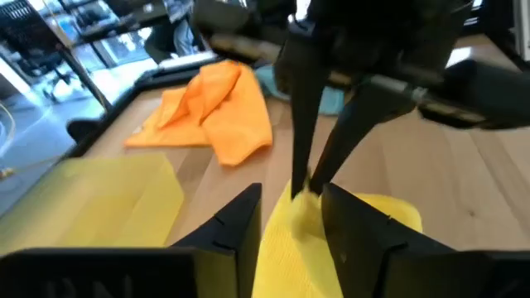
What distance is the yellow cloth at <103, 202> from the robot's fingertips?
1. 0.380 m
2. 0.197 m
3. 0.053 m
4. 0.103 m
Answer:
1
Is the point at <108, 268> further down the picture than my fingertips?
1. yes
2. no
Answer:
1
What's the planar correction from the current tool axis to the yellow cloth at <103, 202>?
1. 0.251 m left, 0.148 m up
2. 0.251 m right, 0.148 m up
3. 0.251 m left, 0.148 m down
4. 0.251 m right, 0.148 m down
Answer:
3
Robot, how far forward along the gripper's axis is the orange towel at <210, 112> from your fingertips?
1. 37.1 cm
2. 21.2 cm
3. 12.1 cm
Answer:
1
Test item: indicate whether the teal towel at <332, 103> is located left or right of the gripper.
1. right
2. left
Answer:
1
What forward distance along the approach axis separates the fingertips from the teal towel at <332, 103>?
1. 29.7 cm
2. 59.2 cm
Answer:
1
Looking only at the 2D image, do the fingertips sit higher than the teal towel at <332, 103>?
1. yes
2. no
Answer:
2
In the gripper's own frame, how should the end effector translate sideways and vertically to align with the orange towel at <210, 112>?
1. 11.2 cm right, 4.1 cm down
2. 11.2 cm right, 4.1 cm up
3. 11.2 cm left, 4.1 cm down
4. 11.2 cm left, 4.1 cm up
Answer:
3
